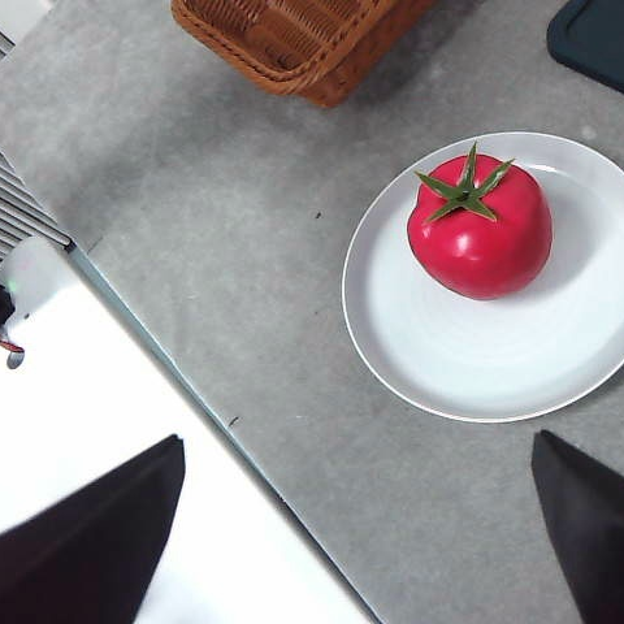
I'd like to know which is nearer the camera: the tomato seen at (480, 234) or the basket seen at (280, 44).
the tomato

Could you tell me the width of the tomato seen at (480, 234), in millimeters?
75 millimeters

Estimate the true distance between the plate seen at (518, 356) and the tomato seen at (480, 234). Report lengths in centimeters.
8 centimeters

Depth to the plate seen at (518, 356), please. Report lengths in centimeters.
34 centimeters

